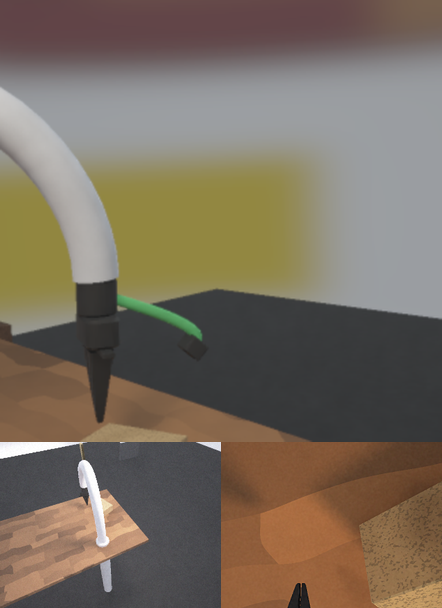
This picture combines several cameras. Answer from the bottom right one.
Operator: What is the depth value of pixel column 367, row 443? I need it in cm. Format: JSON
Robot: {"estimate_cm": 12.2}
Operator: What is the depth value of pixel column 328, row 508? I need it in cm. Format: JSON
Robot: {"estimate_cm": 15.2}
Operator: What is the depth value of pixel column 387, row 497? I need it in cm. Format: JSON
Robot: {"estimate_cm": 14.7}
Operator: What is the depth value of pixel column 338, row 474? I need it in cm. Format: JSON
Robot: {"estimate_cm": 13.4}
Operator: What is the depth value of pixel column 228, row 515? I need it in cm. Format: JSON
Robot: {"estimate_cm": 15.3}
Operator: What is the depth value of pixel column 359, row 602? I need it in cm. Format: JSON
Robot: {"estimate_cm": 24.1}
